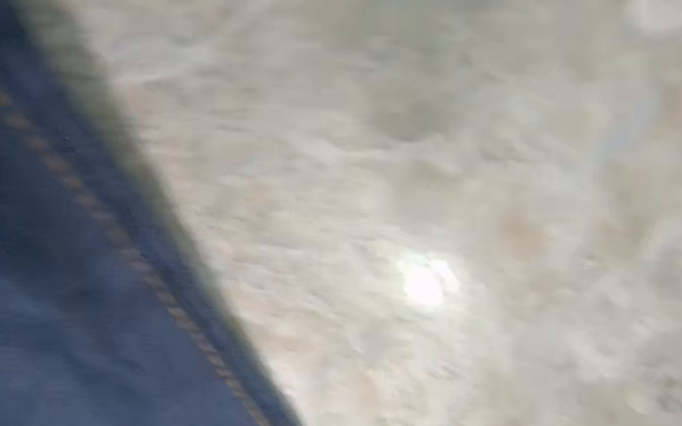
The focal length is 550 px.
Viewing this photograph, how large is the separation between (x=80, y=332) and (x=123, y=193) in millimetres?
32

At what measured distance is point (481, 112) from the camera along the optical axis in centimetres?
14.2

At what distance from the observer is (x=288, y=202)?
0.126 meters

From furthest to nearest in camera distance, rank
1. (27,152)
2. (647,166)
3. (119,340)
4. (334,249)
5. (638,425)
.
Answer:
(638,425), (647,166), (334,249), (119,340), (27,152)

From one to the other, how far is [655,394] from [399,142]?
0.176 meters

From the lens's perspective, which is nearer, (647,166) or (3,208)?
(3,208)

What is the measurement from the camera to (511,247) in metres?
0.165

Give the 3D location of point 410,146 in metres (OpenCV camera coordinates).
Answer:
(0.015, -0.014, 0.136)

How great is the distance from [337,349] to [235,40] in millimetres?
81

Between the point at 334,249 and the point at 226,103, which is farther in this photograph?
the point at 334,249

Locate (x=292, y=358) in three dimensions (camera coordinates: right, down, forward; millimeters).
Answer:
(-14, 37, 144)

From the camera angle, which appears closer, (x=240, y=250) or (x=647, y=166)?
(x=240, y=250)

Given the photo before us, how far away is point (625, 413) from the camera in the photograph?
0.235 m

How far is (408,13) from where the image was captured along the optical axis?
12.3 cm

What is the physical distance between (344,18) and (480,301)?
90 mm

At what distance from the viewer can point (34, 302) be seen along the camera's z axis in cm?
10.5

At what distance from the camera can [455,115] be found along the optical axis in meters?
0.139

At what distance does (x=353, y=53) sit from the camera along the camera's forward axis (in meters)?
0.120

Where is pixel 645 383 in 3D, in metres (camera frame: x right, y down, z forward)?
(0.118, 0.065, 0.231)

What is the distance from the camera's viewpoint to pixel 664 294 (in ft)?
0.690

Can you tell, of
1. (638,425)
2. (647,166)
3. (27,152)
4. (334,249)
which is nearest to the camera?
(27,152)

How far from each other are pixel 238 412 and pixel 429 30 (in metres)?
0.099

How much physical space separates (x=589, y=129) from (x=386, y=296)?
68mm
